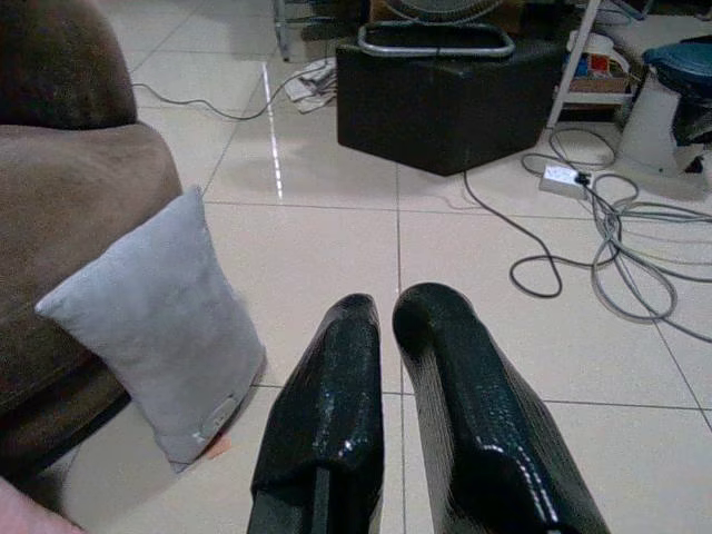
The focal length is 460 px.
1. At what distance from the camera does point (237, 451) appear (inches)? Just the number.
31.5
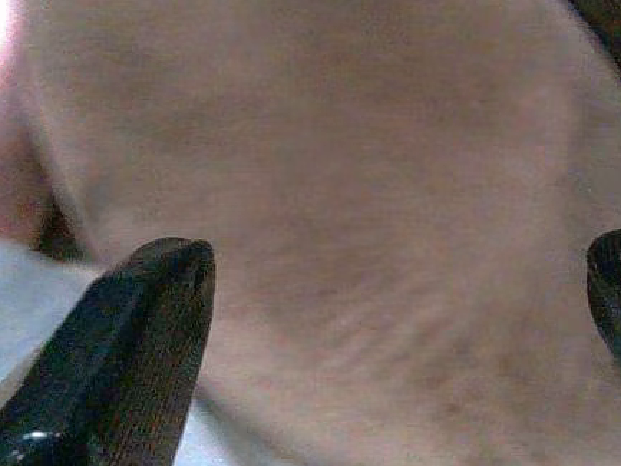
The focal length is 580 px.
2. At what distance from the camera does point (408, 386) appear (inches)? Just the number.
15.6
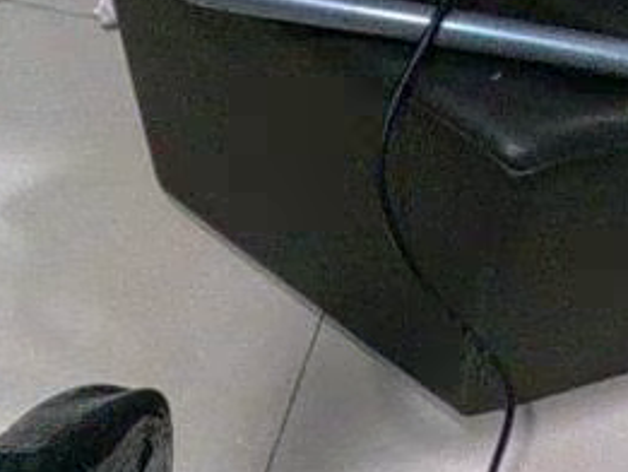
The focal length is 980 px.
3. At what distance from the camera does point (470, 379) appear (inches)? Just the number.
30.0
